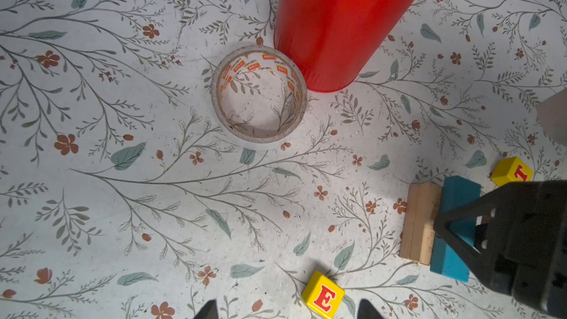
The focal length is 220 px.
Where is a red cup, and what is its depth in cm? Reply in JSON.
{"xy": [333, 26], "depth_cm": 16.5}
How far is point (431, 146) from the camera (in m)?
0.263
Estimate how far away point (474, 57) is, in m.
0.290
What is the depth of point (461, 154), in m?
0.269
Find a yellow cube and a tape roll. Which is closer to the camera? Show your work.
Yellow cube: at (322, 295), depth ≈ 20.2 cm
Tape roll: at (257, 85), depth ≈ 23.3 cm
Depths: 20.2 < 23.3
Closer to the camera: yellow cube
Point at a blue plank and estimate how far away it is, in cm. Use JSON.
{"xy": [460, 191], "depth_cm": 21.1}
